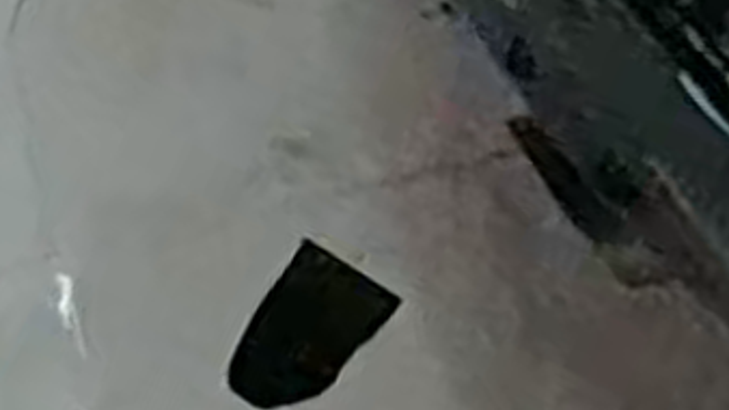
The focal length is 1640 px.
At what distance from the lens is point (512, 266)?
96.0 centimetres

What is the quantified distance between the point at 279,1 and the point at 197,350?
0.290 meters

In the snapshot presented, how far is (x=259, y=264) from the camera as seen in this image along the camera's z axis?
946mm

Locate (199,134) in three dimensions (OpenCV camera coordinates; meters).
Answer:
(-0.108, -0.046, 1.069)

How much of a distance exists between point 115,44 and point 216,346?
0.852 ft

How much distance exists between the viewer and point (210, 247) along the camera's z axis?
0.949m

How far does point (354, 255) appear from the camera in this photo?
0.954 meters

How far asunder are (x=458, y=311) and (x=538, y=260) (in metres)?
0.061

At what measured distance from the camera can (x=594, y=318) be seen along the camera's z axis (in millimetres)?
951

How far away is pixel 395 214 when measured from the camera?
970 millimetres

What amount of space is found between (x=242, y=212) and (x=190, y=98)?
137 millimetres

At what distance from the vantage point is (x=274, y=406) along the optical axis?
891 mm

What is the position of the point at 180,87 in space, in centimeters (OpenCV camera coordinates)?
(-12.1, -7.8, 107.6)

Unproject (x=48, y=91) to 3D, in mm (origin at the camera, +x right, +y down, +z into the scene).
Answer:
(-206, -74, 1055)

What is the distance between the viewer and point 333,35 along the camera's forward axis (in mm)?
1094

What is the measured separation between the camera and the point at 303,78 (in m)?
1.085

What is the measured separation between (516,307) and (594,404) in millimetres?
69
